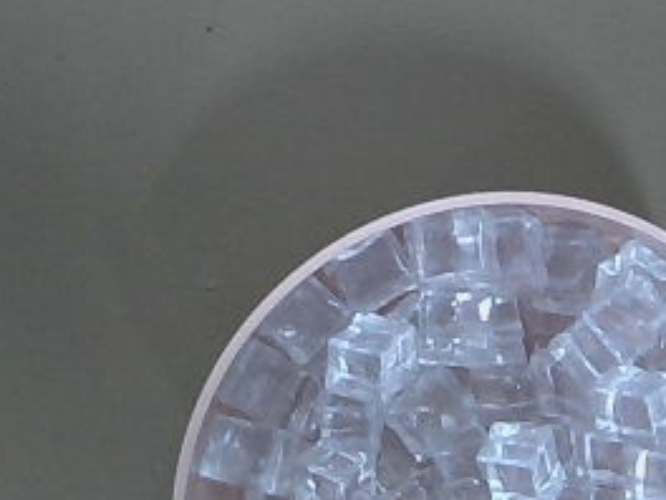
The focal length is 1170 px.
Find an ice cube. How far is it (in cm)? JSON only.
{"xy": [520, 465], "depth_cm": 38.5}
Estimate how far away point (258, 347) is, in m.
0.34
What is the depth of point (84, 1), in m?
0.42
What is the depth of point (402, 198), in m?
0.43
